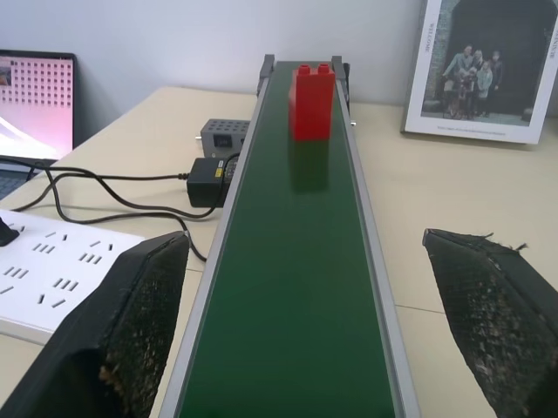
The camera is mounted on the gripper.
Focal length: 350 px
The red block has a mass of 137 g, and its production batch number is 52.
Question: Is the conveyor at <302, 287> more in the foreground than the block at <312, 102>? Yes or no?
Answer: yes

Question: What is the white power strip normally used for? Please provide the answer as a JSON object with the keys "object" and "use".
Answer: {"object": "white power strip", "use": "supplying electricity to several plugged-in devices"}

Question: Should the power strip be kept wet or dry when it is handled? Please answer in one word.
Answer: Dry

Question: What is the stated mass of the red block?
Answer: The stated mass of the red block is 137 g.

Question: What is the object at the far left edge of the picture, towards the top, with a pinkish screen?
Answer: A laptop computer

